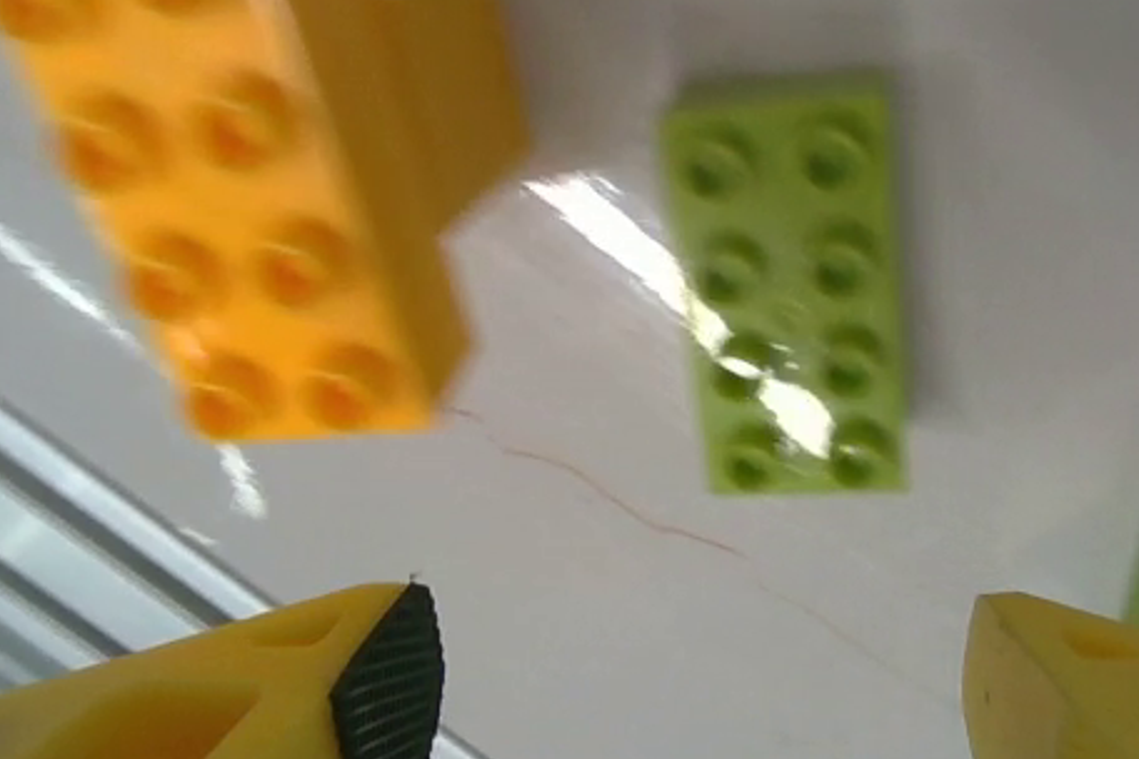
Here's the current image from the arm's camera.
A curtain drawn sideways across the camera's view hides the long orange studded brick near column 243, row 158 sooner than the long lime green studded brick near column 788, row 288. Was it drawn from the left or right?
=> left
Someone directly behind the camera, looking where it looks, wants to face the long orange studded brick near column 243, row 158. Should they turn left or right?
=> left
